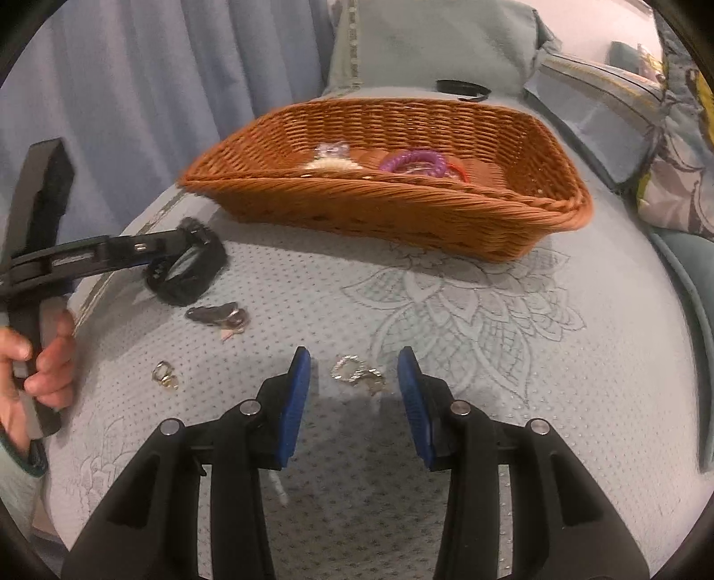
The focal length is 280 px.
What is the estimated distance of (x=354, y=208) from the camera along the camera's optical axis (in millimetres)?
151

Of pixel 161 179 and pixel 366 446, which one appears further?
pixel 161 179

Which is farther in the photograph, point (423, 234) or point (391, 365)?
point (423, 234)

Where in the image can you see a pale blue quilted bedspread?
(580, 357)

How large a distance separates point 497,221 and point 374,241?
8.9 centimetres

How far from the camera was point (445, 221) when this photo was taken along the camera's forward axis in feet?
0.438

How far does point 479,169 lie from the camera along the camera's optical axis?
216mm

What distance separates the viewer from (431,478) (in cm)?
8.9

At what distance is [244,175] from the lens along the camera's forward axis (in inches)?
5.83

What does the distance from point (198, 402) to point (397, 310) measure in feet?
0.397

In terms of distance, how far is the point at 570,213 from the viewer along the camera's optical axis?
9.1 cm

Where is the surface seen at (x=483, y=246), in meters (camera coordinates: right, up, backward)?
(0.073, 0.025, -0.144)

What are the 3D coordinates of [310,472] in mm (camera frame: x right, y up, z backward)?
(-19, -78, -97)

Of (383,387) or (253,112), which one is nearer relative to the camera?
(383,387)

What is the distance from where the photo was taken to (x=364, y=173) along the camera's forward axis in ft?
0.406

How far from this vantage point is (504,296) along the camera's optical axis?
142mm

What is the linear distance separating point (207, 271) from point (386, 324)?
125mm

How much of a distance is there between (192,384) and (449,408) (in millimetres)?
134
